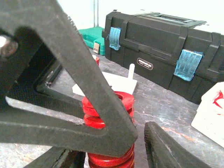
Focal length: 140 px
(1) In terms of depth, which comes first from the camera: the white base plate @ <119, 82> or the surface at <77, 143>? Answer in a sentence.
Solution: Weighing the white base plate @ <119, 82> against the surface at <77, 143> for camera distance, the nearer is the surface at <77, 143>.
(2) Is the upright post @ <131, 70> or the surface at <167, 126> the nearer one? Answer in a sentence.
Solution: Comparing the upright post @ <131, 70> and the surface at <167, 126>, the smaller distance from the camera belongs to the surface at <167, 126>.
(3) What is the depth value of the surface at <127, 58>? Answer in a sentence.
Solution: The surface at <127, 58> is at a depth of 47.4 centimeters.
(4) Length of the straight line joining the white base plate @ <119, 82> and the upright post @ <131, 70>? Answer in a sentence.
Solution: The white base plate @ <119, 82> and the upright post @ <131, 70> are 5.5 centimeters apart.
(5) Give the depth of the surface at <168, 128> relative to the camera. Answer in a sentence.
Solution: The distance from the camera to the surface at <168, 128> comes out to 29.7 centimeters.
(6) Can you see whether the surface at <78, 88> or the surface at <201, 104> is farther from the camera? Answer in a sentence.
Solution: Depth comparison of the surface at <78, 88> and the surface at <201, 104>: the farther is the surface at <78, 88>.
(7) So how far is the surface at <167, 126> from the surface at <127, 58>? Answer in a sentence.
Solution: Measured in 3D, the distance from the surface at <167, 126> to the surface at <127, 58> is 25.8 centimeters.
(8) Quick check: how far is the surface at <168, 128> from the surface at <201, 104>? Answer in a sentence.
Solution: The estimated distance from the surface at <201, 104> to the surface at <168, 128> is 8.5 centimeters.
